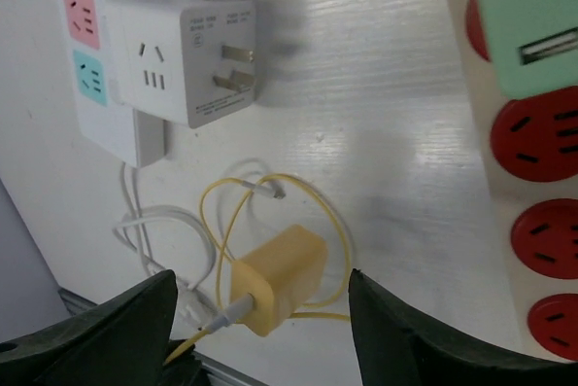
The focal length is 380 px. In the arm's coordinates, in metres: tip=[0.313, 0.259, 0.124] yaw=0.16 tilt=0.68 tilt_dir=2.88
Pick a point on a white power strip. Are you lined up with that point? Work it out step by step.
White power strip: at (129, 133)
Going straight down, the gripper lands at: (380, 175)
Gap right in the image ≈ -0.187 m
Gap up in the image ≈ -0.006 m, after correcting for the viewing angle (in raw pixels, the point is above the landing spot)
Image right, in the arm's axes = (cos(yaw), sin(yaw)) = (cos(0.16), sin(0.16)) = (0.987, 0.159)
Image up, in the arm's axes = (-sin(yaw), cos(yaw)) = (-0.159, 0.987)
Move = gap right * image right + gap up * image up = -0.187 * (0.987, 0.159) + (-0.006) * (-0.159, 0.987) = (-0.184, -0.036) m
Target = tip + move = (0.313, 0.259) + (-0.184, -0.036) = (0.129, 0.223) m
Length of the move = sqrt((-0.184)^2 + (-0.036)^2) = 0.187 m
Lined up (within 0.02 m)? 0.187 >= 0.02, so no
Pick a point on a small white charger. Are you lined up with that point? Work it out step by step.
Small white charger: at (184, 52)
Going straight down, the gripper lands at: (380, 175)
Gap right in the image ≈ -0.086 m
Gap up in the image ≈ 0.065 m
Image right, in the arm's axes = (cos(yaw), sin(yaw)) = (cos(0.16), sin(0.16)) = (0.987, 0.159)
Image up, in the arm's axes = (-sin(yaw), cos(yaw)) = (-0.159, 0.987)
Move = gap right * image right + gap up * image up = -0.086 * (0.987, 0.159) + 0.065 * (-0.159, 0.987) = (-0.095, 0.050) m
Target = tip + move = (0.313, 0.259) + (-0.095, 0.050) = (0.218, 0.309) m
Length of the move = sqrt((-0.095)^2 + 0.050^2) = 0.107 m
Lined up (within 0.02 m)? 0.107 >= 0.02, so no
